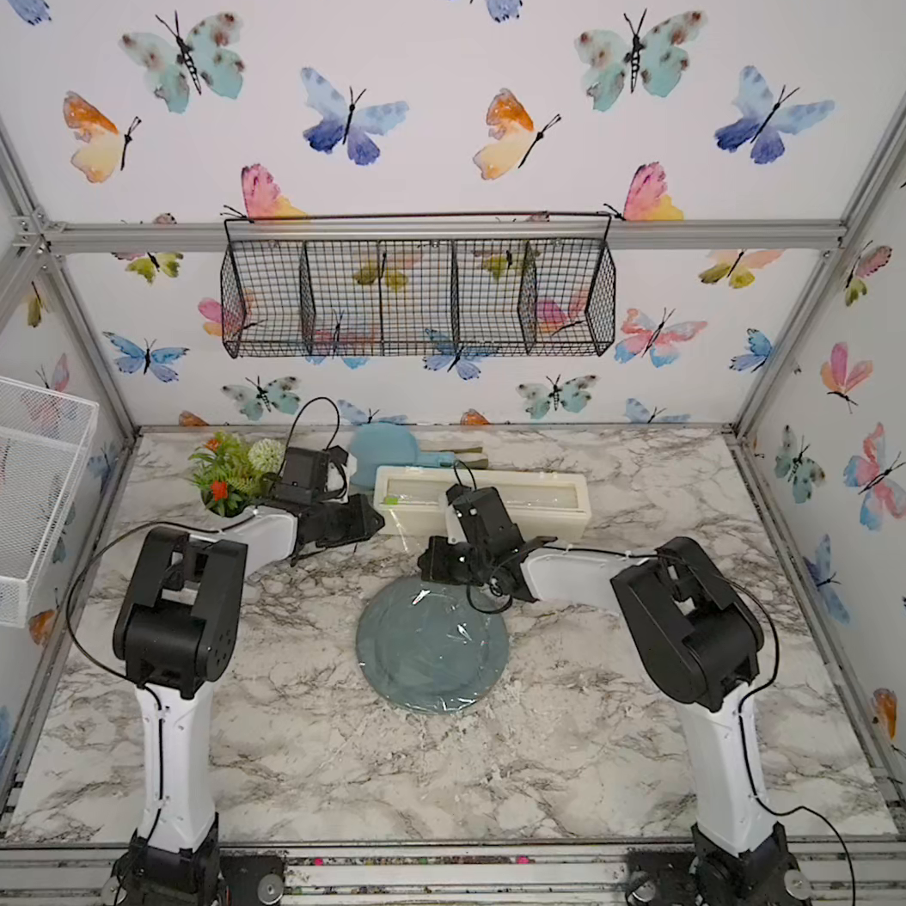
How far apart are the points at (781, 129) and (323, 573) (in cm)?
89.6
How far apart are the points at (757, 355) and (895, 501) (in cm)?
36.3
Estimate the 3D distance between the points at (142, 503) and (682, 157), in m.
0.995
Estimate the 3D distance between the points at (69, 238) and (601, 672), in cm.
99.7
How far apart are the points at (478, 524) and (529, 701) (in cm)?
26.9
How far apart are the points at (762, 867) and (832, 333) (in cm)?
81.1
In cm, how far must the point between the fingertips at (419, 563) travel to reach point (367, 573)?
8.4
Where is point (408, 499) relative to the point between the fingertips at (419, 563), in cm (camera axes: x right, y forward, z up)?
-1.6, 0.9, 10.1
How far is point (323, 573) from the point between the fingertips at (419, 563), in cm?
15.3
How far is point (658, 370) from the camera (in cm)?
116.7
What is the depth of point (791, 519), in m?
1.136
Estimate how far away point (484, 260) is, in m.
0.963
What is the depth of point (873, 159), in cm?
87.9
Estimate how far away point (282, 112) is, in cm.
84.7
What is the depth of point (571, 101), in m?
0.834
